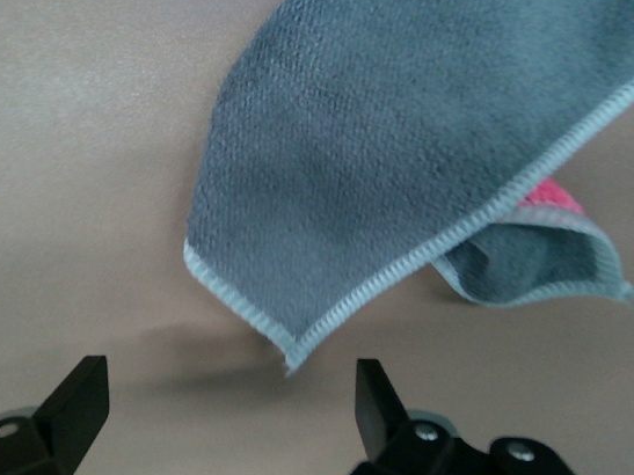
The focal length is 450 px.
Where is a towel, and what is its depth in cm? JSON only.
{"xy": [434, 67], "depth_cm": 14.2}
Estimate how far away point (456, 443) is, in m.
0.104
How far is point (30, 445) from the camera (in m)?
0.101
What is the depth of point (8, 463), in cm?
9.5
